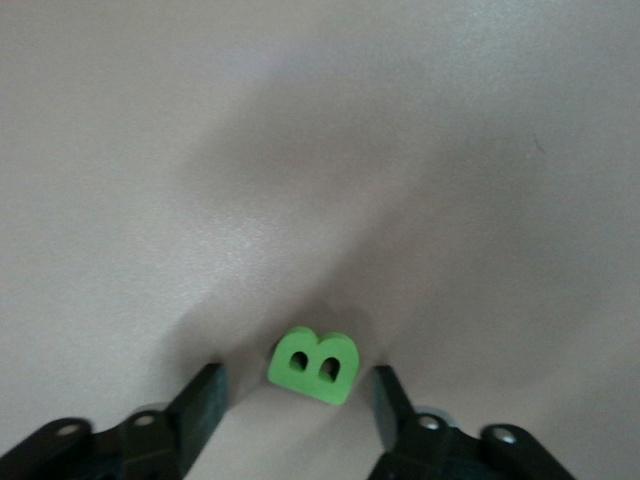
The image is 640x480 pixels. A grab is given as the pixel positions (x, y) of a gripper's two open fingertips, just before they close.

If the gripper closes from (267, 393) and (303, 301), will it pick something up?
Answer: Yes

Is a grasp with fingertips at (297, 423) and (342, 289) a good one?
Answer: Yes

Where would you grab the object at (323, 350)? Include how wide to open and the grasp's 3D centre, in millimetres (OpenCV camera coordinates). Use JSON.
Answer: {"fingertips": [[248, 335], [381, 377]], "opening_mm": 53, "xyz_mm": [-3, 42, 144]}

